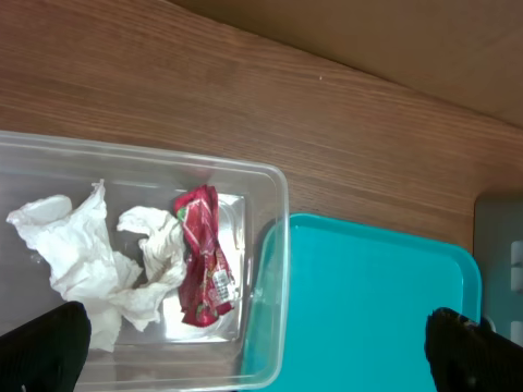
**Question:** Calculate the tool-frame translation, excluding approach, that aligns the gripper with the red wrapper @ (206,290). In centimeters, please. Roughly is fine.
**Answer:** Left: 5 cm; down: 16 cm

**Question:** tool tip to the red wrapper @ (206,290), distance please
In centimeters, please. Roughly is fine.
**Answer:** Roughly 26 cm

